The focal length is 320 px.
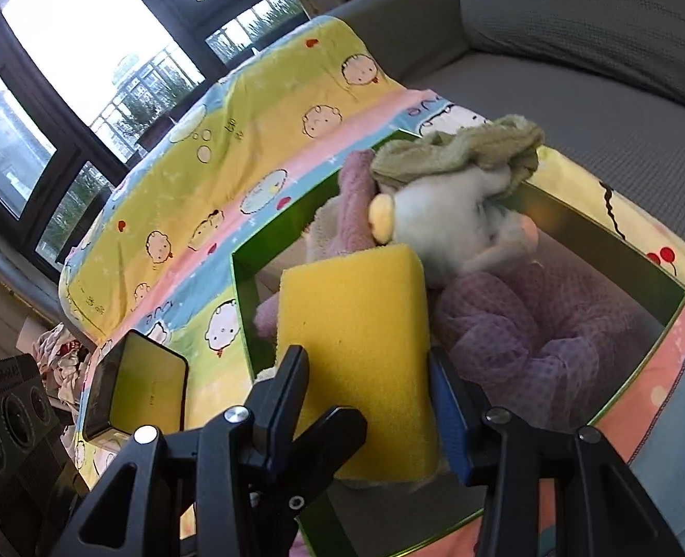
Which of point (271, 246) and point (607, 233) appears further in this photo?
point (271, 246)

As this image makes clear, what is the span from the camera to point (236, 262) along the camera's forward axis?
0.279 m

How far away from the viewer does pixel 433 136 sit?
0.565 feet

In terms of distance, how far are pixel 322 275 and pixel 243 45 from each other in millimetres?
1319

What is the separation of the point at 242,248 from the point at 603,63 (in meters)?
0.539

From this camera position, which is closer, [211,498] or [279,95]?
[211,498]

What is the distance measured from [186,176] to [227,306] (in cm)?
35.6

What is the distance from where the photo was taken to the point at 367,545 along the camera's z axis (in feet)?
0.406

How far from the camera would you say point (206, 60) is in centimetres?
93.1

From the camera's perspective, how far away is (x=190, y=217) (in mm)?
598

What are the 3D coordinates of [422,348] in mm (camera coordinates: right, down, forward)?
(28, 25, 109)

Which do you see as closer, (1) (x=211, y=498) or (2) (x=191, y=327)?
(1) (x=211, y=498)

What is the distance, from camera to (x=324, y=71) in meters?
0.513

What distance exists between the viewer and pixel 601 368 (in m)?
0.101

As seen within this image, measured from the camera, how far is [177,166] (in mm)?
565

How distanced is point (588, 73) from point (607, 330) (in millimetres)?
464

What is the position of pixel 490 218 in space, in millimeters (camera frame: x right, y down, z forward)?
(82, -33, 161)

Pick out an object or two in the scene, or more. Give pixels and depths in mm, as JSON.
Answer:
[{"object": "olive cloth", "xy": [466, 148], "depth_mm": 133}, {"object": "white plush toy", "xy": [451, 226], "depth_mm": 148}, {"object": "green box lid", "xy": [140, 381], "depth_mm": 282}]
